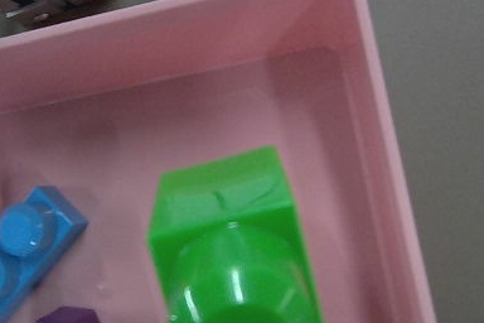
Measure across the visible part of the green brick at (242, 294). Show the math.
Real size ≈ 3.0 cm
Edges: (168, 312), (313, 278)
Size in the image = √((313 − 168)² + (312 − 278)²) = 149 px
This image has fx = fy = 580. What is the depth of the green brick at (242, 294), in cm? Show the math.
Distance = focal length × real size ÷ size in the image = 580 × 3.0 ÷ 149 = 11.7 cm
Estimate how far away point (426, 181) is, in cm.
29.3
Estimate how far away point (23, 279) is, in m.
0.308
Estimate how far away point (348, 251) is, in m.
0.297
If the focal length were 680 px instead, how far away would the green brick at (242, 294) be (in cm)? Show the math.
Distance = focal length × real size ÷ size in the image = 680 × 3.0 ÷ 149 = 13.7 cm
